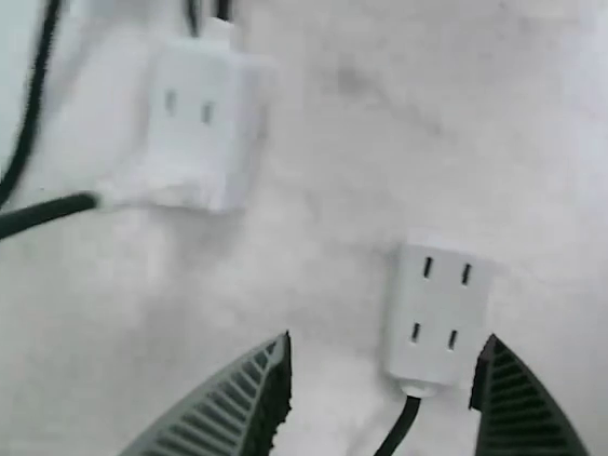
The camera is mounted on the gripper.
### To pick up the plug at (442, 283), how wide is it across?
3.1 cm

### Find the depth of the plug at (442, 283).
15.7 cm

